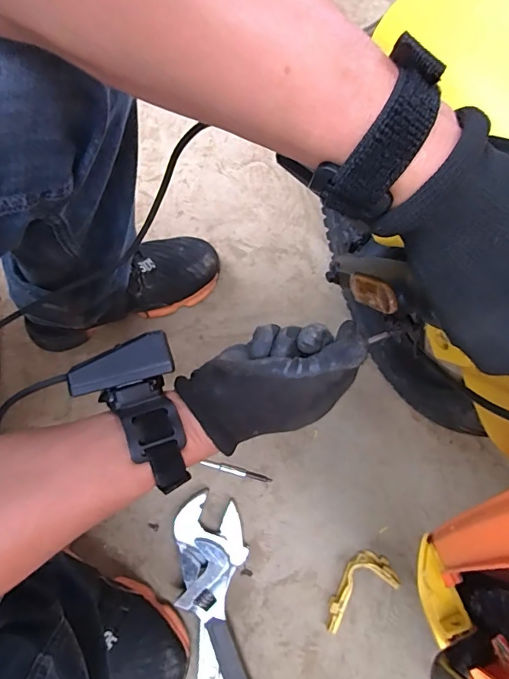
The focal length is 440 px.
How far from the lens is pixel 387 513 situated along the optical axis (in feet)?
1.87

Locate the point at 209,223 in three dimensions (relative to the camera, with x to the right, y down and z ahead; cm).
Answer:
(-6.9, -17.7, 67.0)

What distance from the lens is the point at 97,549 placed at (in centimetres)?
56.1

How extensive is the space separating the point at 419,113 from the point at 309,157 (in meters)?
0.04

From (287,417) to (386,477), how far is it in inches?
13.49

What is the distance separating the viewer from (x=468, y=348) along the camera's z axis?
21.6 cm

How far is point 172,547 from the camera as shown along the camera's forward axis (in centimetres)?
56.1

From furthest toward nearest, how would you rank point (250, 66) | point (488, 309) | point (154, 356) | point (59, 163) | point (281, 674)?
point (281, 674), point (154, 356), point (59, 163), point (488, 309), point (250, 66)

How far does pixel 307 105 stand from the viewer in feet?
0.53

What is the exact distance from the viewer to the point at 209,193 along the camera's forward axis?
0.68 meters

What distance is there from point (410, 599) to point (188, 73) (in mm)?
626

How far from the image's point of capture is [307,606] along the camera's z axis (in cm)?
54.8

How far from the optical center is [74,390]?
0.28 meters

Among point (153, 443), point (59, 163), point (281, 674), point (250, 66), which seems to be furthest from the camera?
point (281, 674)

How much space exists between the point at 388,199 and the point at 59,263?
1.002 ft

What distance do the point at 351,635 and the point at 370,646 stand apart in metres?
0.03

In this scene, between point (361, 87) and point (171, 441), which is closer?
point (361, 87)

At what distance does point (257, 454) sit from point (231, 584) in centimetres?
16.2

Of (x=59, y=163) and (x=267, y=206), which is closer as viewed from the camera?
(x=59, y=163)

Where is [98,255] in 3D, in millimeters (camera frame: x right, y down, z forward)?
(-144, -78, 403)

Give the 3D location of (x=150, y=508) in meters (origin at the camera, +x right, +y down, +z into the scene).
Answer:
(-0.135, 0.221, 0.572)

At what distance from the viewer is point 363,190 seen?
0.18 m
